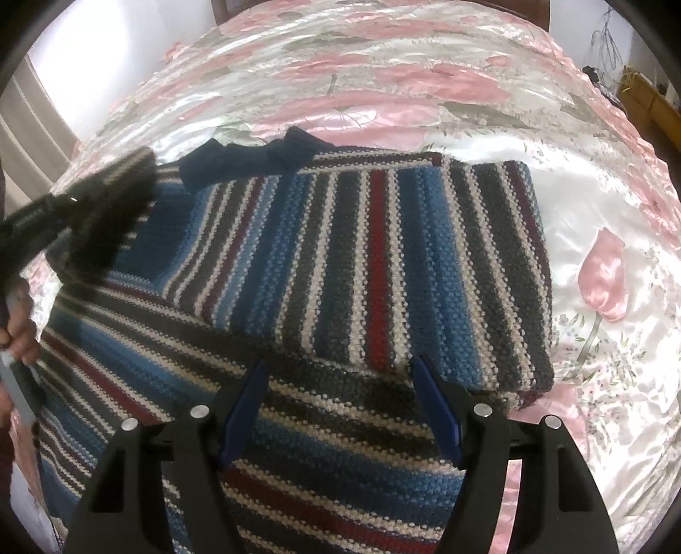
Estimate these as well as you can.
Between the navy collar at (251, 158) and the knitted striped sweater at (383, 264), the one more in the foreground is the knitted striped sweater.
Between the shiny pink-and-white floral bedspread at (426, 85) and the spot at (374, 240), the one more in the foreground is the spot at (374, 240).
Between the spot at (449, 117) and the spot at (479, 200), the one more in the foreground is the spot at (479, 200).
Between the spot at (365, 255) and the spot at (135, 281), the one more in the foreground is the spot at (365, 255).
